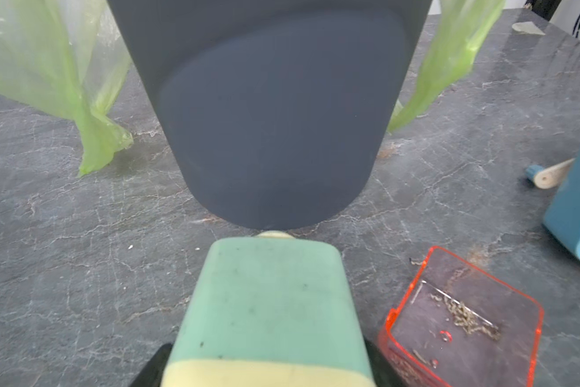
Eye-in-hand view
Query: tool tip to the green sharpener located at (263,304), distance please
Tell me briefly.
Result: Around 29 millimeters, I'd say.
